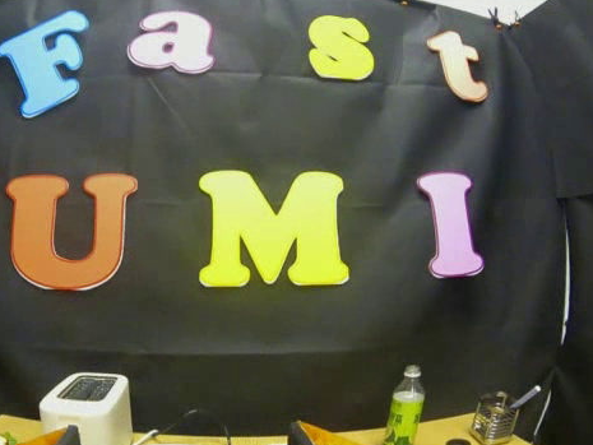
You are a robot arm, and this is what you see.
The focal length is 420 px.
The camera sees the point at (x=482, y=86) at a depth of 1005 millimeters.
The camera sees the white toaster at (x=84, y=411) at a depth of 466 millimeters.
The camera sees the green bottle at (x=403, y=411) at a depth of 604 millimeters.
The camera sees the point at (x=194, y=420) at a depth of 775 millimeters.
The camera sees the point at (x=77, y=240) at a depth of 790 millimeters.
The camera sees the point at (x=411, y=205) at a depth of 939 millimeters.
